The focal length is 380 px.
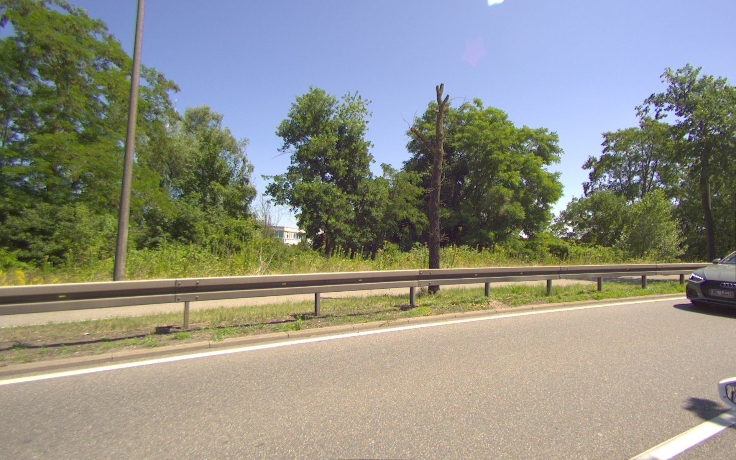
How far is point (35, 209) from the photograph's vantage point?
14159 mm

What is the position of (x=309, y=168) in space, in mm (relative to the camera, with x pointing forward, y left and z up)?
(21024, 3443, 3413)

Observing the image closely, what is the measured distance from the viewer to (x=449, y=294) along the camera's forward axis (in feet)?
26.4

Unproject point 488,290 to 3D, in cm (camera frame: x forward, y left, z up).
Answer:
(921, -287, -136)

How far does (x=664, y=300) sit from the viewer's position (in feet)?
28.7

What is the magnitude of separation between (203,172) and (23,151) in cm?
818

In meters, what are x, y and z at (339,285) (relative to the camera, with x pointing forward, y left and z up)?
(6.21, 0.53, -0.83)

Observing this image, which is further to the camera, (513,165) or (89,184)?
(513,165)

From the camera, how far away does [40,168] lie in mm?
14631

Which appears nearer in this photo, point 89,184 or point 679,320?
point 679,320

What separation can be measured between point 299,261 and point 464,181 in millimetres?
19512

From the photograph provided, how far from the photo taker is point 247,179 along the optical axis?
27.4 metres

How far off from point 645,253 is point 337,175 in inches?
699

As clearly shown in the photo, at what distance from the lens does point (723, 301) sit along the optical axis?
8.77 meters

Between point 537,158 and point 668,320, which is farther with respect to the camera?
point 537,158

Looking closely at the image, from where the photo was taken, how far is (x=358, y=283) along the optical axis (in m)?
6.38

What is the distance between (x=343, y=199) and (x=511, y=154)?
11.7 m

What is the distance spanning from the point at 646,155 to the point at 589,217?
12120 mm

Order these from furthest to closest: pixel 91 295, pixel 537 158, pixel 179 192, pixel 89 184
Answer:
pixel 537 158, pixel 179 192, pixel 89 184, pixel 91 295

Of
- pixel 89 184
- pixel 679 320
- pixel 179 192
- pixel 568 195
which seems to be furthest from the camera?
pixel 568 195

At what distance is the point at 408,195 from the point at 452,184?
139 inches

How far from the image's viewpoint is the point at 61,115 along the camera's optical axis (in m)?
15.0

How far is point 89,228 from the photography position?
14263 millimetres
